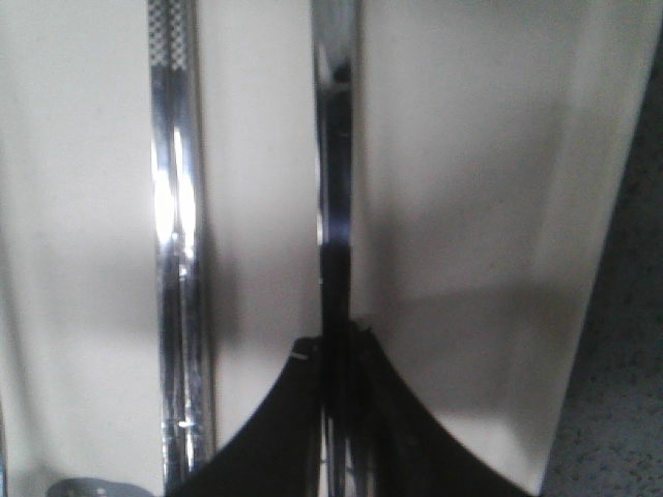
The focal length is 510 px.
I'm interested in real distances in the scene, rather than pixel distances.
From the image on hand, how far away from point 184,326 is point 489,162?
8.0cm

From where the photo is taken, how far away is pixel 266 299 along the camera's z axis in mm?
124

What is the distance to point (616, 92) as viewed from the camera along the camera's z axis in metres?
0.105

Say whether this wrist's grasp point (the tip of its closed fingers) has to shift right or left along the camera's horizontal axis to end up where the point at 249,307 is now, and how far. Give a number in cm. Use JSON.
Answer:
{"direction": "left", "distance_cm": 2.2}

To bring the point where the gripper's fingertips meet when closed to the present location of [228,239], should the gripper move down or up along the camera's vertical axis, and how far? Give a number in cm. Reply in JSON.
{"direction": "up", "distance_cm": 3.1}

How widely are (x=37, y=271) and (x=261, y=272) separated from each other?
0.053 meters

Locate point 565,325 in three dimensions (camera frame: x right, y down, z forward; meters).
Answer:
(0.057, 0.022, 0.124)

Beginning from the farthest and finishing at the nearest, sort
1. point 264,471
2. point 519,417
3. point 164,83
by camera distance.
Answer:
point 519,417 > point 164,83 > point 264,471

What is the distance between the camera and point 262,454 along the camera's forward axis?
71 mm

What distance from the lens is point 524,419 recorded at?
0.132 meters

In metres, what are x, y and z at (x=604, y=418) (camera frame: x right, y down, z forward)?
(0.071, 0.047, 0.132)

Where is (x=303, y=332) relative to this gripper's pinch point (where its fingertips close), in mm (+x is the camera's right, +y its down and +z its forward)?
(-9, -8, 10)

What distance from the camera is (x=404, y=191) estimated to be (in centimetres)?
11.4

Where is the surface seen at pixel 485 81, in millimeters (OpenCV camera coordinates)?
(32, -32, 106)

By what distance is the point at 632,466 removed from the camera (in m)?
0.137

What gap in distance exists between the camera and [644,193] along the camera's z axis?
0.114 meters

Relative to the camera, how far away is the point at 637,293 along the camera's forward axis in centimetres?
12.1

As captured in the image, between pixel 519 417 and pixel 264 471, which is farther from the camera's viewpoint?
pixel 519 417

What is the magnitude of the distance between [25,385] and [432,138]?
119 mm

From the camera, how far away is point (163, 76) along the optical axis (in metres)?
0.107

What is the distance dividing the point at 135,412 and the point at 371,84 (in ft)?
0.334

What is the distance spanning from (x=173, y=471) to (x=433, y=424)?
0.090 meters

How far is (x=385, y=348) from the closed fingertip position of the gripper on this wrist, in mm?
15

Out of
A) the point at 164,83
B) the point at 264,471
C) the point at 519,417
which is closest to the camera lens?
the point at 264,471

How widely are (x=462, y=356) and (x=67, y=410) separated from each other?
10.3 centimetres

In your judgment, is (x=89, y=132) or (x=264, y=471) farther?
(x=89, y=132)

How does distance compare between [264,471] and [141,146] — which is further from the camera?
[141,146]
